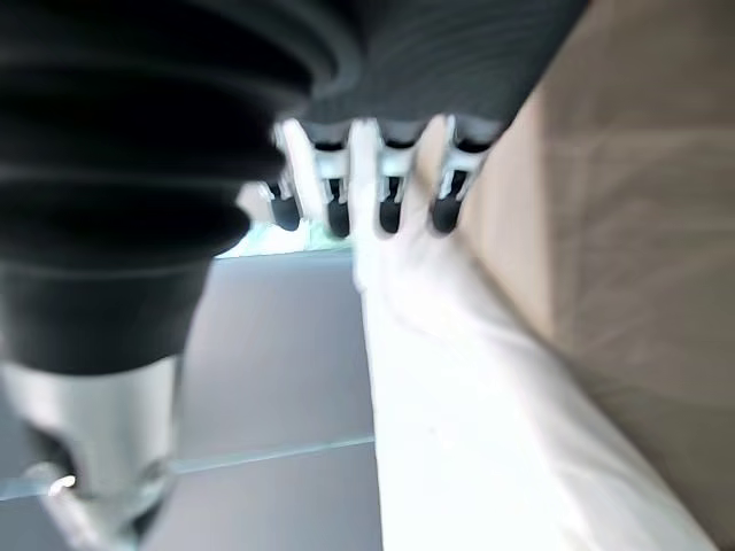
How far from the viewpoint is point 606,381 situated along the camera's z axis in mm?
317

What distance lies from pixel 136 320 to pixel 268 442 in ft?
4.596

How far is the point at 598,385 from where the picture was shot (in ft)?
1.038

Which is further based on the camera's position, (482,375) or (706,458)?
(482,375)

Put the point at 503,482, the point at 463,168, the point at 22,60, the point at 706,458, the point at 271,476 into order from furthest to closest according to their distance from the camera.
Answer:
the point at 271,476
the point at 503,482
the point at 706,458
the point at 463,168
the point at 22,60

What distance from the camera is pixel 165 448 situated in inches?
3.06

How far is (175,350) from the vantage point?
2.61 inches

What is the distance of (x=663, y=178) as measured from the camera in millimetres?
319

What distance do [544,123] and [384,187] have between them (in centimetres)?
24.7

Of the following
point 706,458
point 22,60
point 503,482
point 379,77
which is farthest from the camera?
point 503,482

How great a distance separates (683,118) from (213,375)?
1.375m

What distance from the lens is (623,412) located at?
0.312 metres

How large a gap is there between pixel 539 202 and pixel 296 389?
3.817ft

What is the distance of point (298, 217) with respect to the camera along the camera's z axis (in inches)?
6.21

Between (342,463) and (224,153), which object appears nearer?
(224,153)

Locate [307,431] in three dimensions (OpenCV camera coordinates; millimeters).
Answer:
(-155, 507, 1332)

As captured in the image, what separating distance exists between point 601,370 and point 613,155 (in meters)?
0.190

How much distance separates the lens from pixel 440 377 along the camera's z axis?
50.7 cm

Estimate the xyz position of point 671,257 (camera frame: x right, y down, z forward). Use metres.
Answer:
(0.284, -0.031, 0.319)

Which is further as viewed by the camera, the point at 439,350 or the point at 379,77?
the point at 439,350

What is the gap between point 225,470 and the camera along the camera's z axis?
4.269 ft

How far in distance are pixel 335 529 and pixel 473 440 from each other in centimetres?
109.4

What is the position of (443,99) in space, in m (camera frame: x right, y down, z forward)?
(0.019, -0.038, 0.072)
